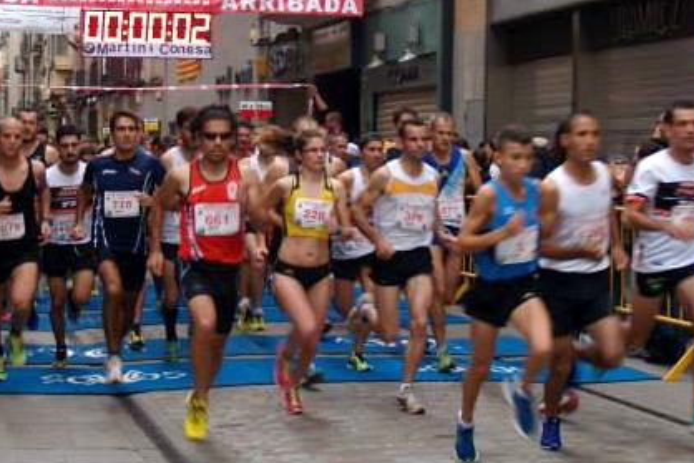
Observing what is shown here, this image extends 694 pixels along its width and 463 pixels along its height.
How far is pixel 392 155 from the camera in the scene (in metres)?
14.5

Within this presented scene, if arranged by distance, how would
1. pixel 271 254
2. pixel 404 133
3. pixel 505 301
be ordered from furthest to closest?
pixel 271 254, pixel 404 133, pixel 505 301

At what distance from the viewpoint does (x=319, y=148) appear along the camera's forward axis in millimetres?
10110

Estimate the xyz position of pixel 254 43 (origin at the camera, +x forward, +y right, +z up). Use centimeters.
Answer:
(3189, -193, 394)

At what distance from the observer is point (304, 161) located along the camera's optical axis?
1016 cm

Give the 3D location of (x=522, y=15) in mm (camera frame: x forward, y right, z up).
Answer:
(19853, 2274, 2805)

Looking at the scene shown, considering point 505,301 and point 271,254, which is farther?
point 271,254

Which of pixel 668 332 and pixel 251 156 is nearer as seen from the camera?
pixel 668 332

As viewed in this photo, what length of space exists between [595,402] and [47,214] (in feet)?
15.4

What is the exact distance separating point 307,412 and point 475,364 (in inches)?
76.9

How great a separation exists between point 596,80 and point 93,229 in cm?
818

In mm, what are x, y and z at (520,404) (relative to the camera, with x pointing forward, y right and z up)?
(8259, 933, -929)

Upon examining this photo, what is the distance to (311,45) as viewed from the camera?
28.4 metres

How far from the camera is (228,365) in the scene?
11984mm

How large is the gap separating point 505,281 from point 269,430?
1.88m

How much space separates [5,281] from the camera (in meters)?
11.3

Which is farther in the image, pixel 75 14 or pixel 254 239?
pixel 75 14

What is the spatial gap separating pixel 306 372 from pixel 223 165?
180 cm

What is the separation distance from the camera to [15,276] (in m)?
11.3

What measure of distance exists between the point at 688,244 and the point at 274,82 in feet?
73.3

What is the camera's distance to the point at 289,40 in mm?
29440

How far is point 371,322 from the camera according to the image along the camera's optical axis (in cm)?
1075

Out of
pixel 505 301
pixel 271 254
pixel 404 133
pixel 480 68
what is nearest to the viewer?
pixel 505 301
